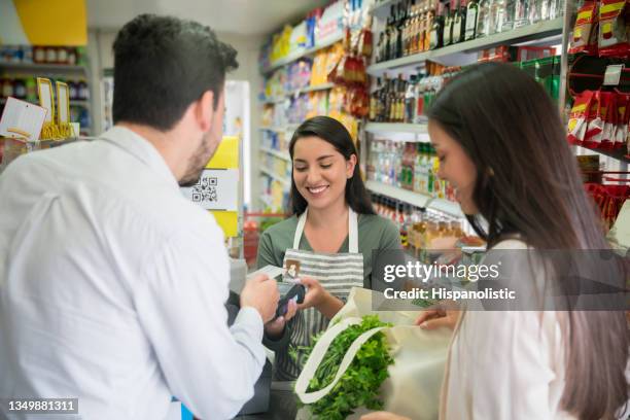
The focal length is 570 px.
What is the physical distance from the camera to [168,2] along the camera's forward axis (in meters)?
7.01

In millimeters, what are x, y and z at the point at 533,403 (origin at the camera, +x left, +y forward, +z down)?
(-385, 997, 340)

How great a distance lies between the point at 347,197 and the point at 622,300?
131cm

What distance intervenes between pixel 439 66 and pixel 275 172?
18.9 ft

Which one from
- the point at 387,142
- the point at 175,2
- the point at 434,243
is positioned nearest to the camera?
the point at 434,243

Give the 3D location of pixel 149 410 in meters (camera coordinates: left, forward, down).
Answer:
(0.32, 1.11, 0.39)

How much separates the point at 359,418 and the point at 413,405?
12 cm

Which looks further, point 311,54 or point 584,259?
point 311,54

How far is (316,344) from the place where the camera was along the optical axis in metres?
1.35

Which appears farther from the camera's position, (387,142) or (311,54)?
(311,54)

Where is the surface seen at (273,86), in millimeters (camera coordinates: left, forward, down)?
(693, 9406, -2043)

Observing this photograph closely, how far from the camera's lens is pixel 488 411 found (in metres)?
1.03

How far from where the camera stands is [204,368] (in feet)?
3.42

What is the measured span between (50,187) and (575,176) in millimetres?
977

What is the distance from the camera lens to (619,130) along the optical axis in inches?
74.5

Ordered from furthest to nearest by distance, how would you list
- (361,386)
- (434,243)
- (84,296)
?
1. (434,243)
2. (361,386)
3. (84,296)

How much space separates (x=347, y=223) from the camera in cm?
240

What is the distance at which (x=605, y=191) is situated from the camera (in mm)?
1929

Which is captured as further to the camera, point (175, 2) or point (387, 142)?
point (175, 2)

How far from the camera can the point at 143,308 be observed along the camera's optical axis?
1008 millimetres

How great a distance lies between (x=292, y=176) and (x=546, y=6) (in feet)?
4.28

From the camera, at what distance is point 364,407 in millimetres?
1292

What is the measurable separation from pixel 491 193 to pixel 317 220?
4.44 ft
